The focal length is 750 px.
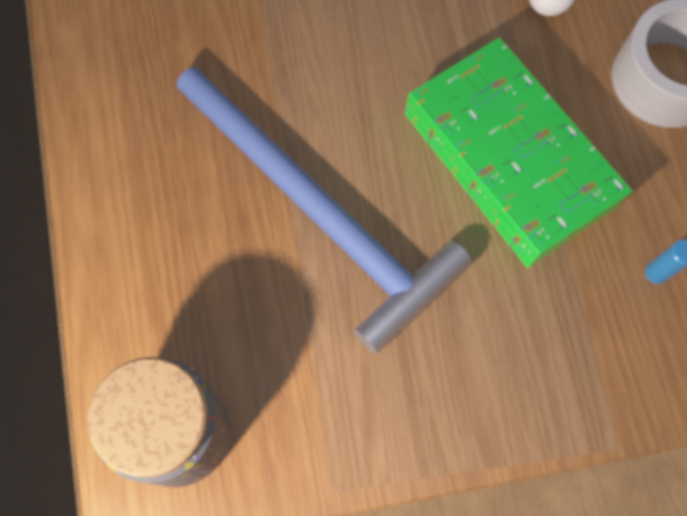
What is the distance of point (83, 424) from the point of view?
0.59m

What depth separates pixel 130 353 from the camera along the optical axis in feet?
1.99

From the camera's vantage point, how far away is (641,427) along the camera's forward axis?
599 millimetres

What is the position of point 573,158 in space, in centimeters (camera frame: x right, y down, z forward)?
(19.0, -8.2, 63.4)

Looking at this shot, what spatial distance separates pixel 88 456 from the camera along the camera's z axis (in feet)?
1.90

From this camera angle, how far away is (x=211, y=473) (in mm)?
577

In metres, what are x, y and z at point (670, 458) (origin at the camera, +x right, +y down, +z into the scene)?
(0.578, 0.356, 1.333)

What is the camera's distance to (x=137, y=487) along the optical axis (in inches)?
22.52

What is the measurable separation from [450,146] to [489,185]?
0.158ft

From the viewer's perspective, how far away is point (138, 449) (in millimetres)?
471

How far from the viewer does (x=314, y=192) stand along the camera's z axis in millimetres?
630

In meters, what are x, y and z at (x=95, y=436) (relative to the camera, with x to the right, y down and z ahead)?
(-0.162, 0.116, 0.473)

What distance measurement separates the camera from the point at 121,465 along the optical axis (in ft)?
1.53

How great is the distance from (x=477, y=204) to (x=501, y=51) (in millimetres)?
134
